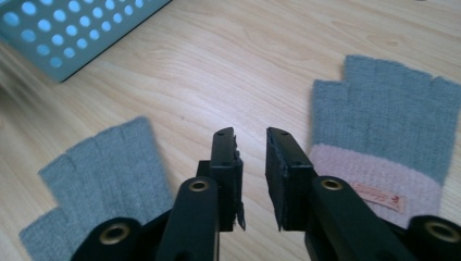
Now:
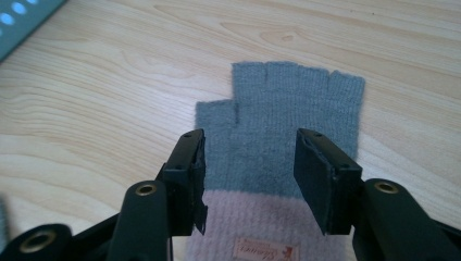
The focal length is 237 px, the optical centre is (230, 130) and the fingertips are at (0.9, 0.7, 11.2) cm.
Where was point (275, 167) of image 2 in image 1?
[384, 139]
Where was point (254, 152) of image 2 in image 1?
[364, 126]
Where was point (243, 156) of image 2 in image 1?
[353, 126]
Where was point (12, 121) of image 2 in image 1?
[153, 67]
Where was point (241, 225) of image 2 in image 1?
[355, 174]
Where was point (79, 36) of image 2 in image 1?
[207, 11]
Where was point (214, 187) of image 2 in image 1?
[331, 144]
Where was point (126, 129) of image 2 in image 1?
[248, 91]
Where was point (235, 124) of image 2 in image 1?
[347, 102]
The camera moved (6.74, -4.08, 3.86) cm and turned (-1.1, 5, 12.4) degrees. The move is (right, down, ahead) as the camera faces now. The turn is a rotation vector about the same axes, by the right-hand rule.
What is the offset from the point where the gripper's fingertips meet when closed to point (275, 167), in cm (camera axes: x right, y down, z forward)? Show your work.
In image 1: (384, 139)
Lens distortion: small
Corrected for the turn = (384, 139) rotated by (1.1, -5, -12.4) degrees = (354, 105)
Shift in x = 354 − 275 = 79 px
Pixels from centre = 354 − 230 = 124 px
Depth = (focal length × move right − pixels from centre × move ahead) ÷ shift = (237 × 6.74 − 124 × 3.86) ÷ 79 = (1597.38 − 478.64) ÷ 79 = 1118.74 ÷ 79 = 14.2 cm
Right of the camera = (x − centre x) × depth ÷ focal length = (275 − 230) × 14.2 ÷ 237 = 2.7 cm
Down from the camera = (y − centre y) × depth ÷ focal length = (167 − 130) × 14.2 ÷ 237 = 2.2 cm
From the fingertips = (right, down, depth) − fingertips = (2.7, 2.2, 14.2) − (0.9, 0.7, 11.2) = (1.8, 1.5, 3.0) cm
Between the fingers? no
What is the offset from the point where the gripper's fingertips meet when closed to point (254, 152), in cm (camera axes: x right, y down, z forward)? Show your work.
In image 1: (364, 126)
Lens distortion: small
Corrected for the turn = (364, 126) rotated by (1.1, -5, -12.4) degrees = (334, 96)
Shift in x = 334 − 254 = 80 px
Pixels from centre = 334 − 230 = 104 px
Depth = (focal length × move right − pixels from centre × move ahead) ÷ shift = (237 × 6.74 − 104 × 3.86) ÷ 80 = (1597.38 − 401.44) ÷ 80 = 1195.94 ÷ 80 = 14.9 cm
Right of the camera = (x − centre x) × depth ÷ focal length = (254 − 230) × 14.9 ÷ 237 = 1.5 cm
Down from the camera = (y − centre y) × depth ÷ focal length = (152 − 130) × 14.9 ÷ 237 = 1.4 cm
From the fingertips = (right, down, depth) − fingertips = (1.5, 1.4, 14.9) − (0.9, 0.7, 11.2) = (0.6, 0.7, 3.7) cm
Between the fingers? no
